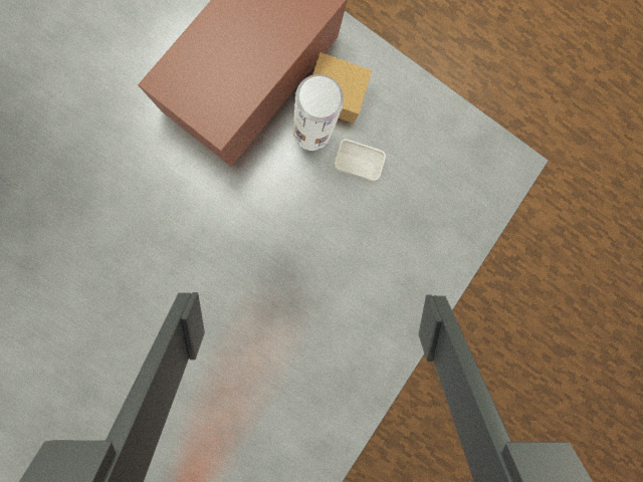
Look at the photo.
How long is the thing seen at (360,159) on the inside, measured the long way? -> 64 millimetres
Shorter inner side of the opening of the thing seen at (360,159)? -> 41 millimetres
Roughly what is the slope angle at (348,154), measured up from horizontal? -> 0 deg
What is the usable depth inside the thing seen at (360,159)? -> 8 millimetres
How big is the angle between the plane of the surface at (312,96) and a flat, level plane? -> 0 deg
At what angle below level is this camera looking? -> 84 deg
